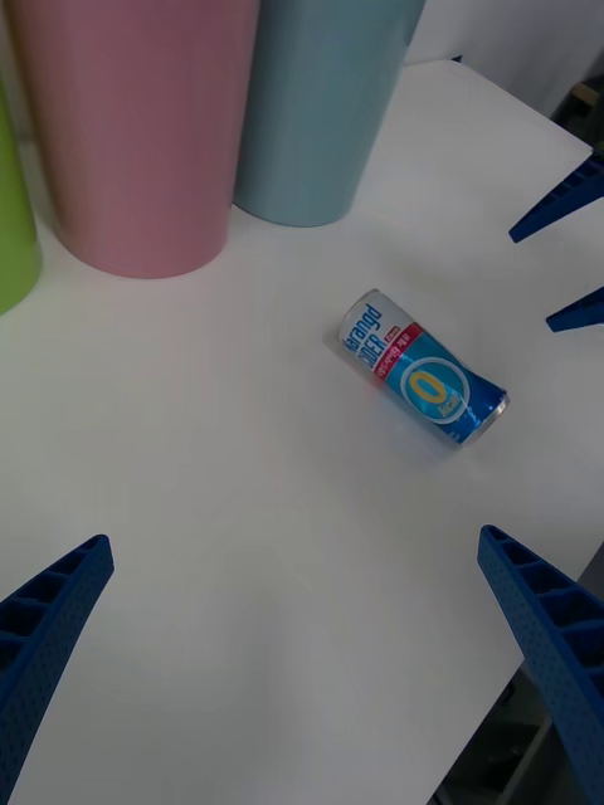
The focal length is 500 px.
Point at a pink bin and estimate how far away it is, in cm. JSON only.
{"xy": [139, 132], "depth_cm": 29.1}
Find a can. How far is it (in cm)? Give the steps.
Pixel: (389, 342)
Edges: (349, 313), (490, 424)
Apparent size = √((490 − 349)² + (424 − 313)²) = 179 px
Real size ≈ 13.0 cm
Depth = focal length × real size / apparent size = 500 × 13.0 / 179 = 36.3 cm
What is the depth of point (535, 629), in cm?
11.3
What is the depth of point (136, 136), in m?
0.29
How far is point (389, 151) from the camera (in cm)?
59.0
